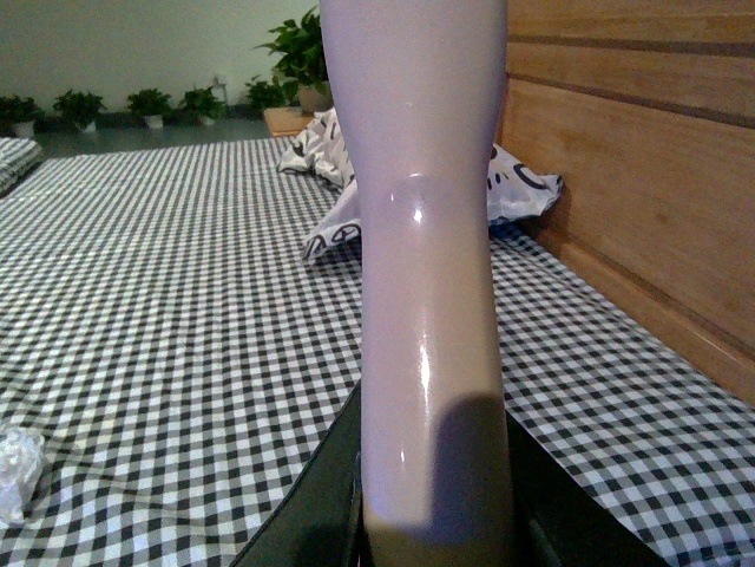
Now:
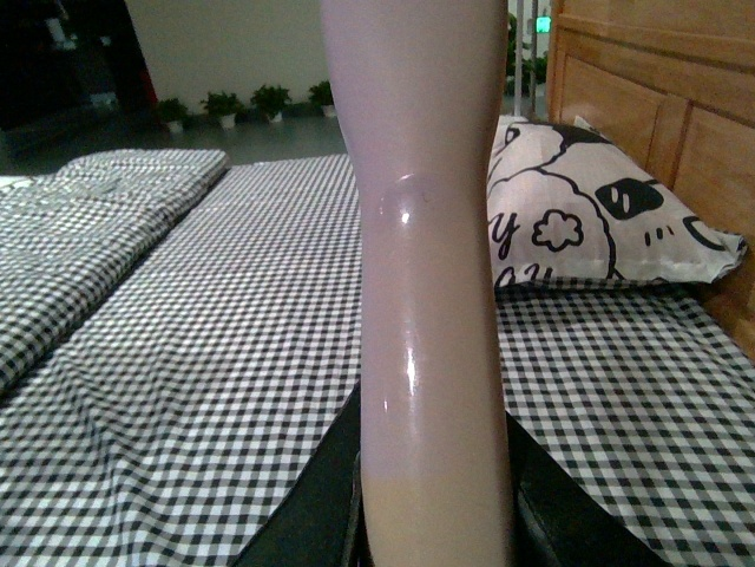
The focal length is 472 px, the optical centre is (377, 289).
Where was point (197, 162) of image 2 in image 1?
[1, 149]
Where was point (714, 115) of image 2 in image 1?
[525, 81]
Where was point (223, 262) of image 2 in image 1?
[54, 246]
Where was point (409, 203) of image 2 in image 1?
moved
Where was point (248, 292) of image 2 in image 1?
[94, 270]
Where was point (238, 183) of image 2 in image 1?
[59, 173]
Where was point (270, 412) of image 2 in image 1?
[146, 374]
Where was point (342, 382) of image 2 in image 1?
[224, 335]
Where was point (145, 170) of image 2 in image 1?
out of view
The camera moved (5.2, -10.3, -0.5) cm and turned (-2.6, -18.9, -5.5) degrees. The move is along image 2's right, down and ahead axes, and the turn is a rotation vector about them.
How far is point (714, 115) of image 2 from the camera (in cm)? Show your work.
Match in image 1: (525, 81)
Lens distortion: small
Without the rotation = (525, 81) rotated by (2.6, 18.9, 5.5) degrees = (757, 38)
Shift in y = 38 - 115 = -77 px
Pixels from centre = 38 - 289 = -251 px
Depth = (focal length * move down - pixels from centre * move ahead) / shift = (472 * (-10.3) - (-251) * (-0.5)) / (-77) = (-4861.6 - 125.5) / (-77) = -4987.1 / (-77) = 64.8 cm
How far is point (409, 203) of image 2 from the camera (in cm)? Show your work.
Match in image 1: it moved, so can't triangulate
Estimated depth: about 8.4 cm
